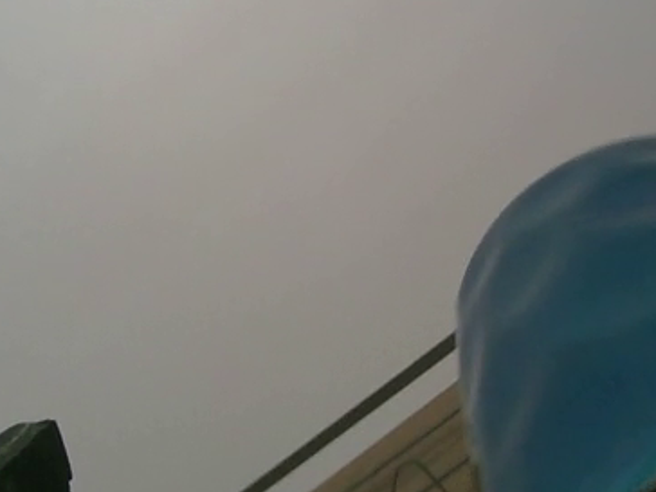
Looking at pixel (51, 437) and pixel (462, 451), what sits nearer the lens is pixel (51, 437).
The difference in camera distance, pixel (561, 141) minus pixel (647, 328), is 52.8 cm.
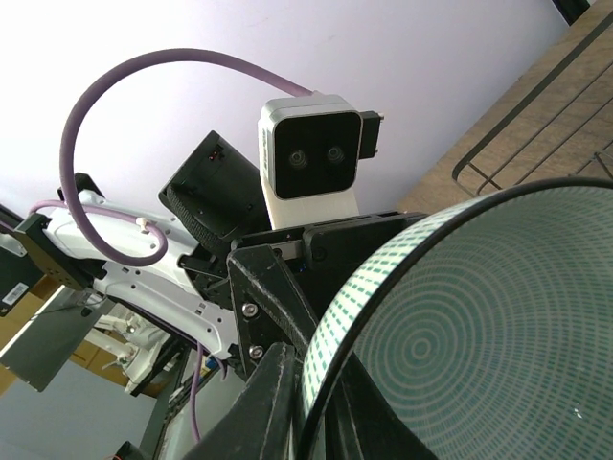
Looking at pixel (516, 33) and pixel (441, 403), what sits nearer the lens is pixel (441, 403).
The difference in camera distance, pixel (339, 32) minus pixel (583, 380), is 57.2 cm.
